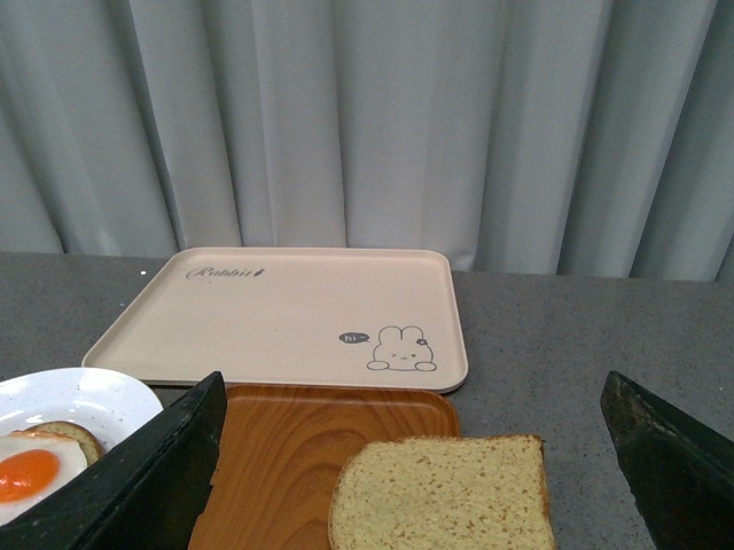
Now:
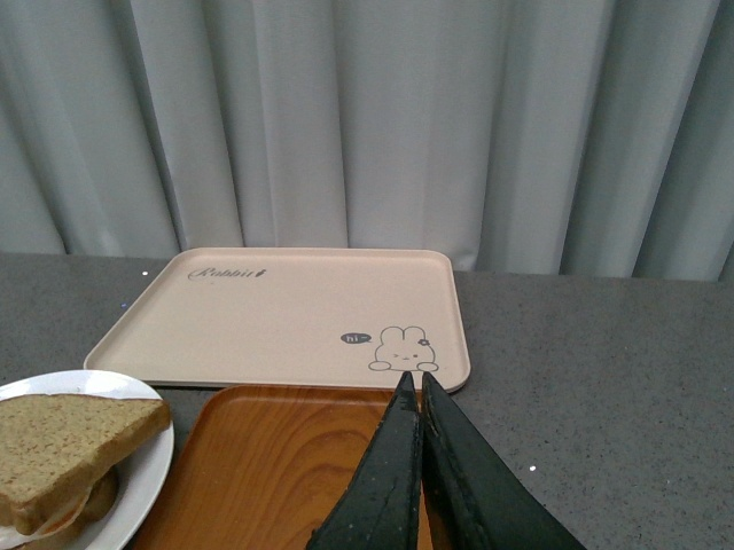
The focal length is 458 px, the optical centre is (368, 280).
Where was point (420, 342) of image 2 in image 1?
[418, 341]
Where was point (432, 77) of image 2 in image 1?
[431, 77]
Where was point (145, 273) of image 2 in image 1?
[143, 272]
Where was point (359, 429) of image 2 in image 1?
[357, 428]
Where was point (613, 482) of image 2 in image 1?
[609, 481]
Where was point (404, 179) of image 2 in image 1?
[402, 179]
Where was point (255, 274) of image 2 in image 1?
[253, 273]
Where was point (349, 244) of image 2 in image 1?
[347, 244]
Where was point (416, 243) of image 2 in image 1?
[415, 243]
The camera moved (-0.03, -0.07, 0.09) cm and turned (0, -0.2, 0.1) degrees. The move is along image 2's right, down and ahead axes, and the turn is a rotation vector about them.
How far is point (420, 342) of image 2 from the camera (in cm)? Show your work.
Match in image 1: (418, 341)
Lens distortion: small
Without the rotation = (418, 341) rotated by (0, 0.2, -0.1) degrees = (420, 341)
Parallax in y = 341 - 342 = -1 px, too small to triangulate
Depth: about 48.5 cm
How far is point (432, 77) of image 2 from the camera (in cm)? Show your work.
Match in image 1: (431, 77)
Lens distortion: small
Without the rotation = (431, 77) rotated by (0, 0.2, -0.1) degrees = (432, 77)
Parallax in x = 432 - 432 = 0 px, too small to triangulate
Depth: about 50.5 cm
